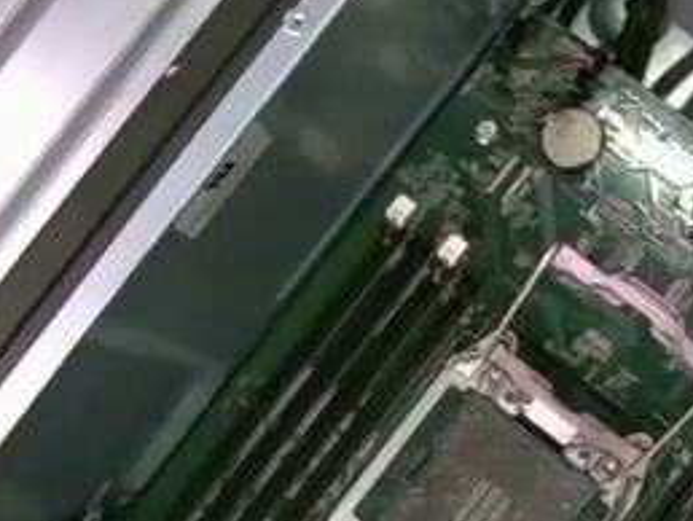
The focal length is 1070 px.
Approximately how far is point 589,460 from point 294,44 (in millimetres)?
179

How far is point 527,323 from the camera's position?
1.134 ft

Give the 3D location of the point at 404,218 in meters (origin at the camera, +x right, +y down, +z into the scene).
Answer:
(0.019, -0.012, 0.339)

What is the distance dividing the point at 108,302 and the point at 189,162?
0.099 ft

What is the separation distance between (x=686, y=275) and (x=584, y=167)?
49 millimetres

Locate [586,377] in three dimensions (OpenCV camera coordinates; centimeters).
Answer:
(7.8, 3.8, 33.9)

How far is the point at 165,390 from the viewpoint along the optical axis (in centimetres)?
31.9

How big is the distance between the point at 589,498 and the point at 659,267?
7.9cm

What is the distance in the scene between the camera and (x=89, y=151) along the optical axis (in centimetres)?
39.7

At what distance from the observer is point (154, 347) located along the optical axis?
0.285 metres

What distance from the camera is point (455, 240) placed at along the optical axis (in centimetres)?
33.4

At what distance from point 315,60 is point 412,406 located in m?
0.154

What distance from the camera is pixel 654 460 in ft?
1.086

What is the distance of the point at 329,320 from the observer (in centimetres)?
35.2

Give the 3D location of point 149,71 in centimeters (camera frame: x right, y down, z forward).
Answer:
(-6.7, -6.5, 39.9)

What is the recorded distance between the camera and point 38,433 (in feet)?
0.835

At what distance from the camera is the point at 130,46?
40.2 centimetres

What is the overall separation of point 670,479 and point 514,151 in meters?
0.119
